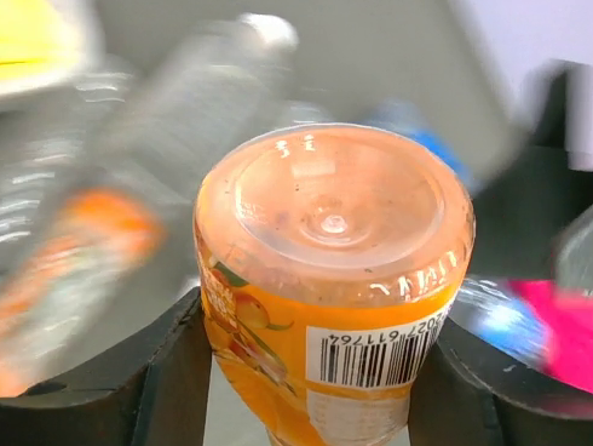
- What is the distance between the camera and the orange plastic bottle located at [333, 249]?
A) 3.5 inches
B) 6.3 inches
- A
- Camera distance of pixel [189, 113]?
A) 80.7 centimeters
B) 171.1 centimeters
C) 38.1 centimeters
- C
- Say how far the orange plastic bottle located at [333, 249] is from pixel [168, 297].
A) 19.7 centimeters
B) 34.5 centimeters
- B
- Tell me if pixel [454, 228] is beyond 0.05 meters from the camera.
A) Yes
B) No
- A
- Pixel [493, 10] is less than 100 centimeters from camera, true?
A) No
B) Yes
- B
